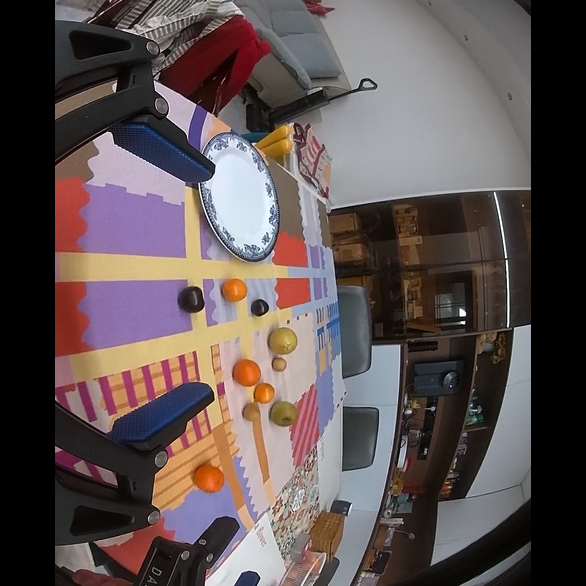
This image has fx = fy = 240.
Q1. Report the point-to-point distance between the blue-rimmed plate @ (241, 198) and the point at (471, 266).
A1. About 1.37m

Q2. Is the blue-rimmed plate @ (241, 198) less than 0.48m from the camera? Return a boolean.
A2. True

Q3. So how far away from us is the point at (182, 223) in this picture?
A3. About 0.26m

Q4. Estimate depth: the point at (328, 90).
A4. About 1.48m

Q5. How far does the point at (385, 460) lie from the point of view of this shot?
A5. About 1.28m

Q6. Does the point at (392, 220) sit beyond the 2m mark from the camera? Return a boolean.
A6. False

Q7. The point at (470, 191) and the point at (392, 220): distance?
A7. About 0.55m

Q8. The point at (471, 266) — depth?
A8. About 1.14m

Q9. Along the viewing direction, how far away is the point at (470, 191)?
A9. About 1.04m

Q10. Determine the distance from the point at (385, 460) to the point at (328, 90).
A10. About 2.82m

